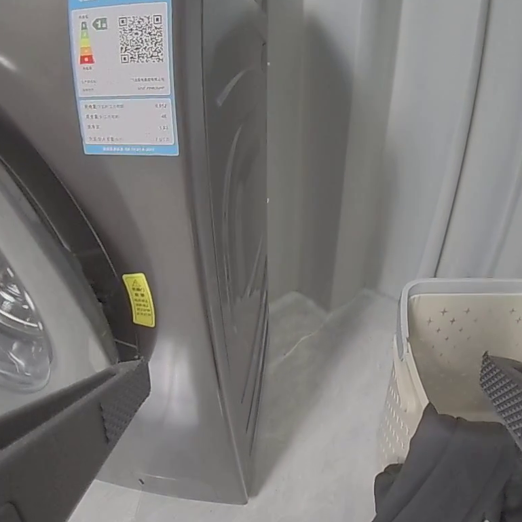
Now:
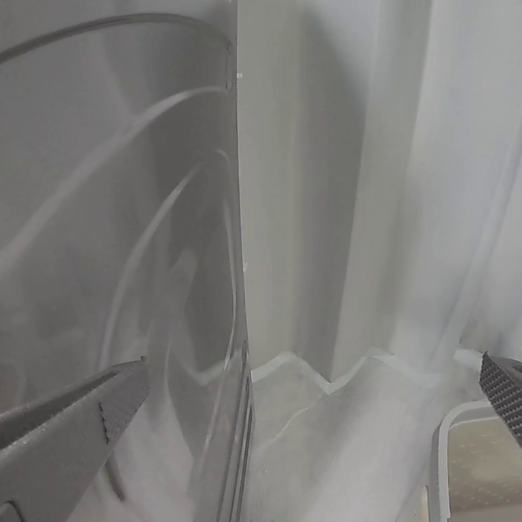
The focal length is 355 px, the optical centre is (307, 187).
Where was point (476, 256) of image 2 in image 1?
[441, 207]
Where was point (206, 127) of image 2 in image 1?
[257, 92]
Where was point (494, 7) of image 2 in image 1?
[446, 18]
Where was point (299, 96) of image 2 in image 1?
[305, 85]
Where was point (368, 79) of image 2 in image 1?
[353, 71]
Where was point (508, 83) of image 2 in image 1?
[457, 73]
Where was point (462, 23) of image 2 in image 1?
[424, 31]
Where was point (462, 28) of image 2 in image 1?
[424, 34]
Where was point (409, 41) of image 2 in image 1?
[384, 44]
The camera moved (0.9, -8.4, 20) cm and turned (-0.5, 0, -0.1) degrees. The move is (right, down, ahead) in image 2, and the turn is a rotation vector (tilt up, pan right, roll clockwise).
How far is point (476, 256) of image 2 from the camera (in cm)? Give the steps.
In image 1: (441, 207)
Lens distortion: too large to triangulate
Estimated depth ≈ 58.6 cm
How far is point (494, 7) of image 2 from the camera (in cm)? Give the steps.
In image 1: (446, 18)
Lens distortion: too large to triangulate
Estimated depth ≈ 45.0 cm
